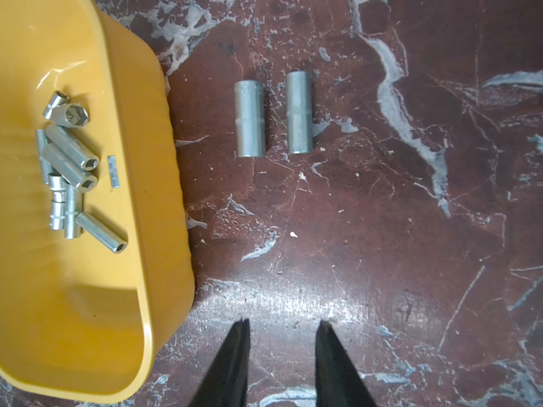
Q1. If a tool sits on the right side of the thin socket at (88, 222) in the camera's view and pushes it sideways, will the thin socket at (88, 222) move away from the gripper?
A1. yes

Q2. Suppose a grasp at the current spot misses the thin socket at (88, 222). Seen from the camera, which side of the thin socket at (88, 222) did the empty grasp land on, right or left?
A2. right

